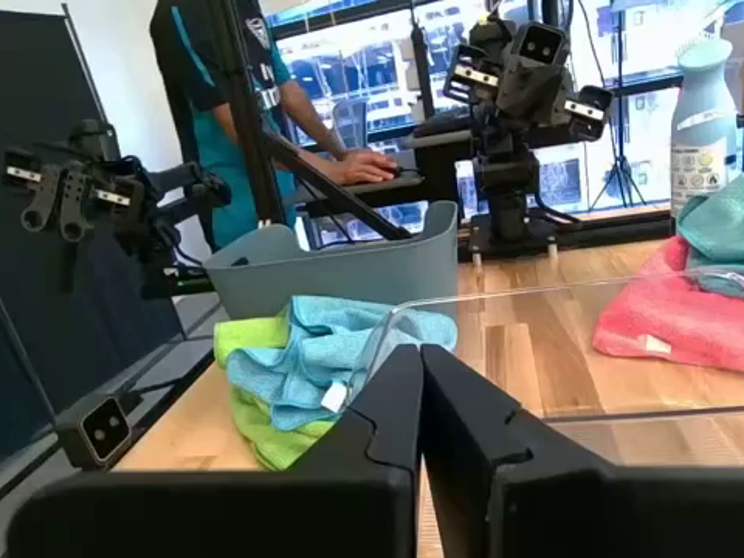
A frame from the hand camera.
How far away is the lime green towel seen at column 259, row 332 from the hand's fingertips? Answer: Approximately 407 mm
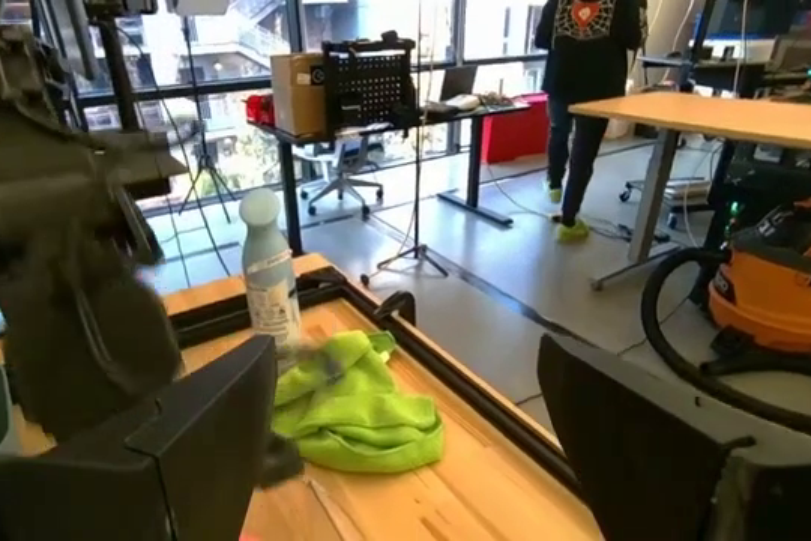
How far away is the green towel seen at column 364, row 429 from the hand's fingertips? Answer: Approximately 428 mm
